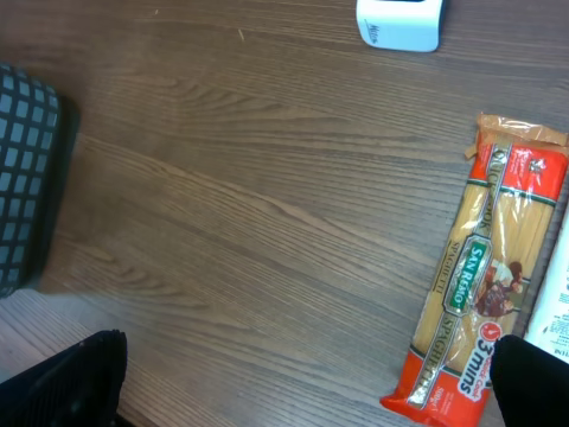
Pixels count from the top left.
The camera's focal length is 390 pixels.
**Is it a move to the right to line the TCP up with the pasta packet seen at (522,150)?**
yep

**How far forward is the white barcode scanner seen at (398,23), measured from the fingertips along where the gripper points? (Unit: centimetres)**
37.7 centimetres

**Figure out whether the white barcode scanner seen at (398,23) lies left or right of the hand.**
right

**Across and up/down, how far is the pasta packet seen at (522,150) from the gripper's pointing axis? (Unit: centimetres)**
right 19.7 centimetres, down 2.5 centimetres

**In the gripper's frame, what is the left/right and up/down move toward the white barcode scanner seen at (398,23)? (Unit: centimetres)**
right 9.1 centimetres, up 8.5 centimetres

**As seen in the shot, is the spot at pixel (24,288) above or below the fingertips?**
above

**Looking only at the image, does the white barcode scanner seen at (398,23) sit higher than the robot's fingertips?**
yep

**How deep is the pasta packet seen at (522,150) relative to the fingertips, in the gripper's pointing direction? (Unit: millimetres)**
280 millimetres

